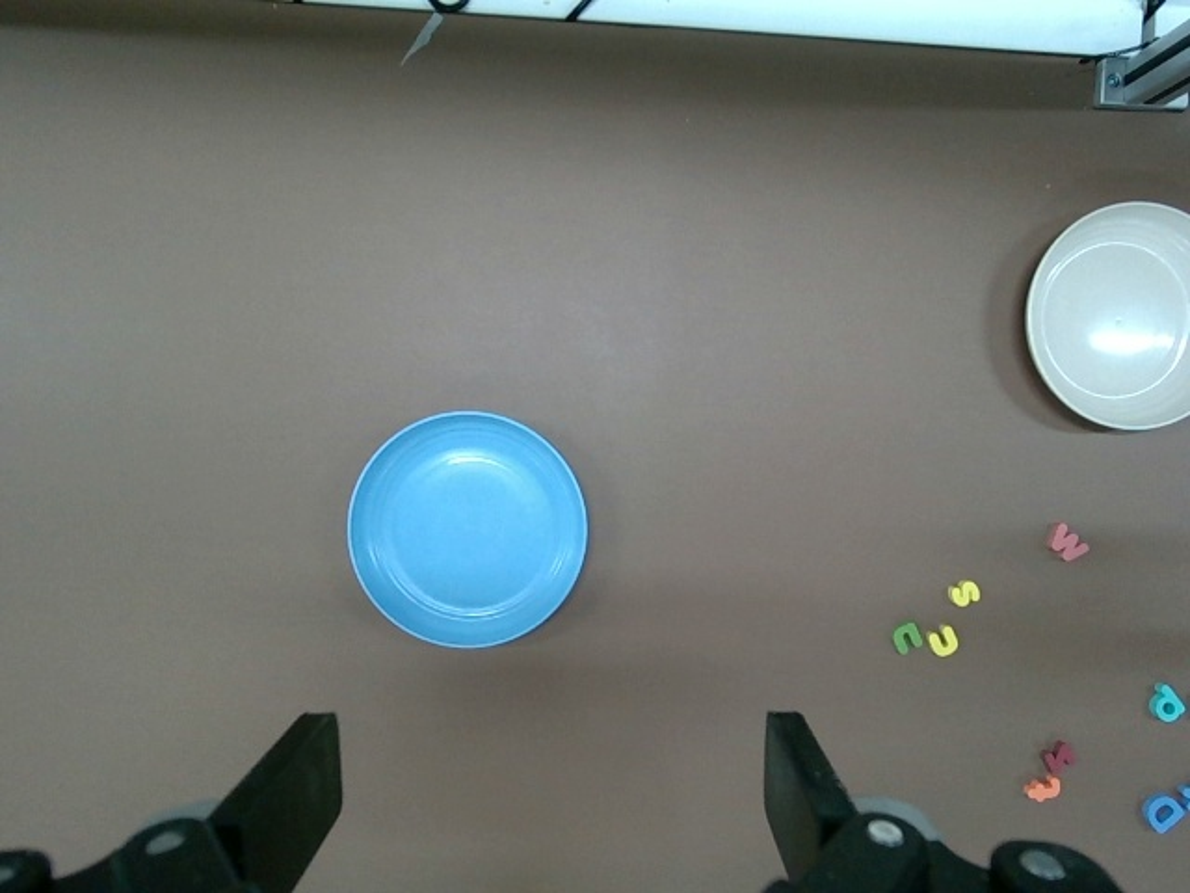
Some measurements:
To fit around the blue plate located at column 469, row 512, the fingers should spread 20 centimetres.
